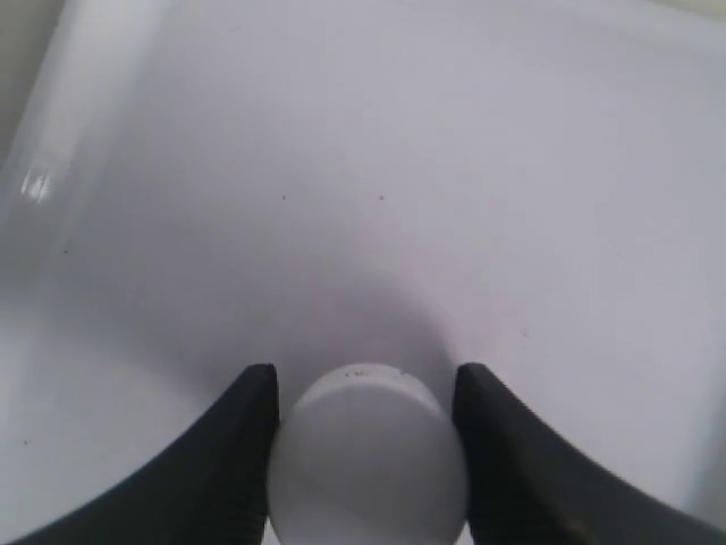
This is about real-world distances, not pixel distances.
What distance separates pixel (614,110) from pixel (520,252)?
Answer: 3.7 cm
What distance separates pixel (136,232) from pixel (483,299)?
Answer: 8.7 cm
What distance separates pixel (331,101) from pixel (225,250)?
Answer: 4.5 cm
